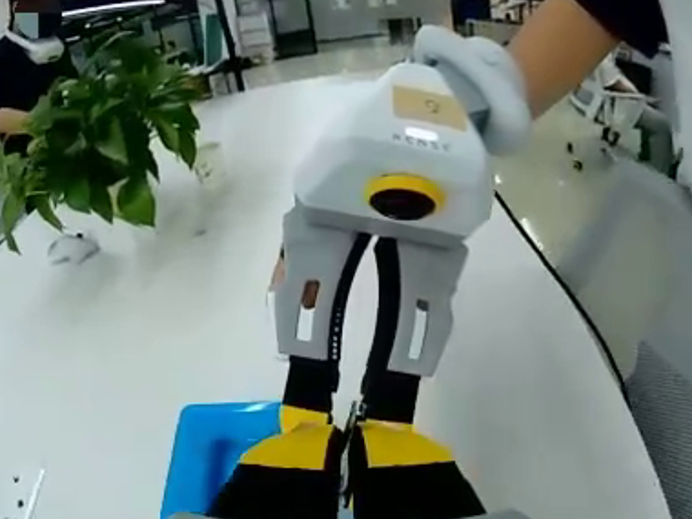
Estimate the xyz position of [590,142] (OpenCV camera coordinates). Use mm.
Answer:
(1988, -933, 2554)

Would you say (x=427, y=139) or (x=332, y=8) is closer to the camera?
(x=427, y=139)

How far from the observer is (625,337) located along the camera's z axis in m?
0.32

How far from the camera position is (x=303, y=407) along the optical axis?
0.15 meters

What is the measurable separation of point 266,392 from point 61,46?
143.4 cm

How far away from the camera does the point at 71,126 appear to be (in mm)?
401

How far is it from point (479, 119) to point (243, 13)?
6.93 m

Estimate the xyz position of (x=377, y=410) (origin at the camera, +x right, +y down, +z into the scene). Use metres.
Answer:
(0.014, 0.064, 0.154)

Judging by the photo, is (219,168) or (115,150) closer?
(115,150)

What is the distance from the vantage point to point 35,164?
1.289ft

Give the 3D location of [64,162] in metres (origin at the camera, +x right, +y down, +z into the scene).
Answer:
(-0.374, -0.127, 0.399)

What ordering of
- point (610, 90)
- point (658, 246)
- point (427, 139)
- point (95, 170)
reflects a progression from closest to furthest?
1. point (427, 139)
2. point (658, 246)
3. point (95, 170)
4. point (610, 90)

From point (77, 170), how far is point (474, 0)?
21.807 feet

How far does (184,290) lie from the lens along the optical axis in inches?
18.74

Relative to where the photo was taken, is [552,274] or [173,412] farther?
[552,274]

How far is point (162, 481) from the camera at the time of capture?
265 mm

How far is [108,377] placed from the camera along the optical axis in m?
0.36

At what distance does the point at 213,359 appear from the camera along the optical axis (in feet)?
1.24

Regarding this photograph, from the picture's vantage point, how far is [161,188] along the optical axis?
0.78m

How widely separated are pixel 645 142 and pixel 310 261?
8.655 feet

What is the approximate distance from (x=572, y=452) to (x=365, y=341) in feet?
0.74

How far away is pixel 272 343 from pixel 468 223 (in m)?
0.29

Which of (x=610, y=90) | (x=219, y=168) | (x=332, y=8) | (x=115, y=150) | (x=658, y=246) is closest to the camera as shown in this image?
(x=658, y=246)
